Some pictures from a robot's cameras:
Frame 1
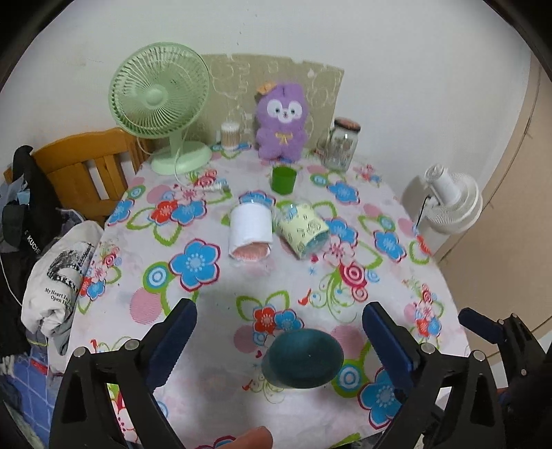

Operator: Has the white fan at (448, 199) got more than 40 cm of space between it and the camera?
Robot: yes
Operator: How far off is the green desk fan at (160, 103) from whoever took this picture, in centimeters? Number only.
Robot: 29.4
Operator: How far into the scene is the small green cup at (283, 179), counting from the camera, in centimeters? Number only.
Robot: 43.0
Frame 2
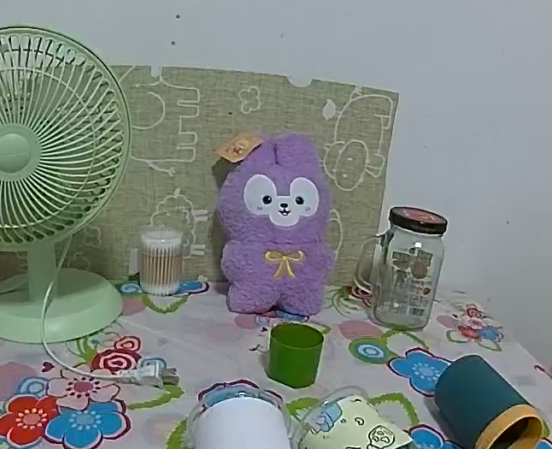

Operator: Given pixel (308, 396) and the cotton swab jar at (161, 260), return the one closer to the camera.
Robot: pixel (308, 396)
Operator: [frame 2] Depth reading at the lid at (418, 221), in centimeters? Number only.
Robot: 60.8
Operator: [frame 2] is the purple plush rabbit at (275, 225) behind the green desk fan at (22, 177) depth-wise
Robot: yes
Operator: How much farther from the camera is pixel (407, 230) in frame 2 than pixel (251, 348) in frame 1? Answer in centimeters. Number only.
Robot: 36.9
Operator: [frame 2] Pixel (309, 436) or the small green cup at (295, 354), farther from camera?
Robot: small green cup at (295, 354)
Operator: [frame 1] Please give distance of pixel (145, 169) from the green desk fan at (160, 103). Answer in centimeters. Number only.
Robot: 23.2
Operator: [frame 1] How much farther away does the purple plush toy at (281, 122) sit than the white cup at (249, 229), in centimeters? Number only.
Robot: 18.5
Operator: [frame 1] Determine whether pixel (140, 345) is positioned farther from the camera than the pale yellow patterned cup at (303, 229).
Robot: no
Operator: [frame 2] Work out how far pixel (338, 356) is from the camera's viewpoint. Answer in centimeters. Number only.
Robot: 55.9
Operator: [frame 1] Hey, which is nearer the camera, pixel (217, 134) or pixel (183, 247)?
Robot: pixel (183, 247)
